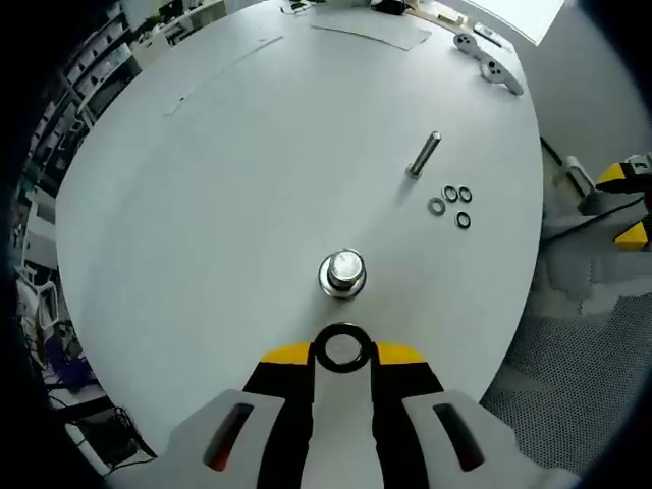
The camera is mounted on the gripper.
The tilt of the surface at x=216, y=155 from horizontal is 0 deg.
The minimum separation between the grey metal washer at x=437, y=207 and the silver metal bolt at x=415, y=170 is 2.5 cm.
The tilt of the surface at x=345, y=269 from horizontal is 7 deg.
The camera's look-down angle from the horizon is 77 deg.
